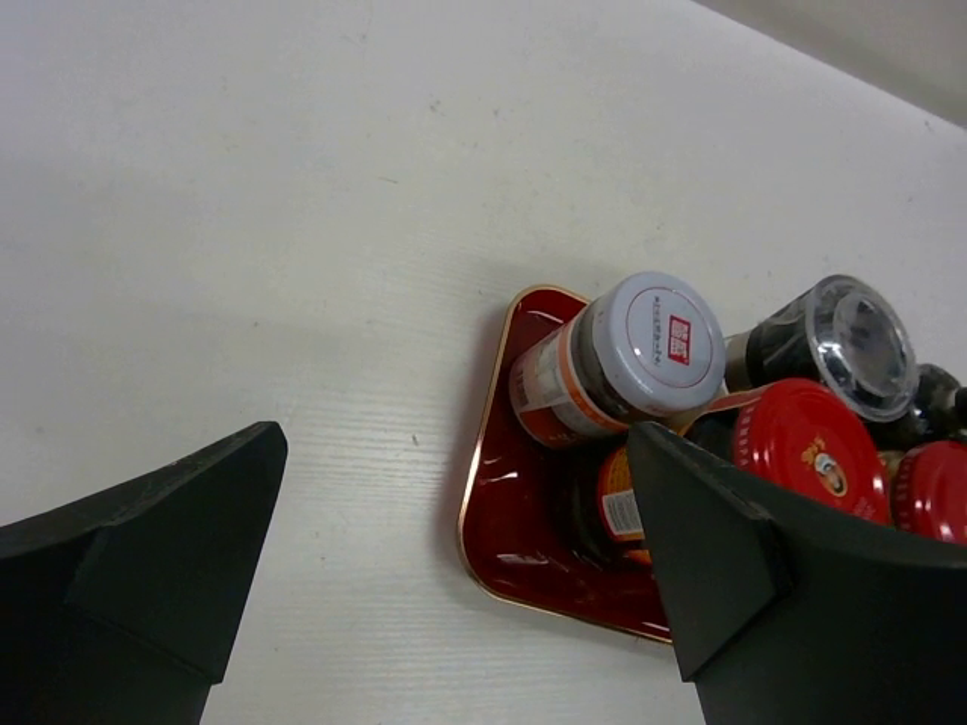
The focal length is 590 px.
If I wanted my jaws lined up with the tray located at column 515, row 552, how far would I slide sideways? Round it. Right 0.03 metres.
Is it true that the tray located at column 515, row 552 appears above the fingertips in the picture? No.
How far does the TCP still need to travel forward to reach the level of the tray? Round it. 0.03 metres.
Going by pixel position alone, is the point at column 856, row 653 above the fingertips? No.
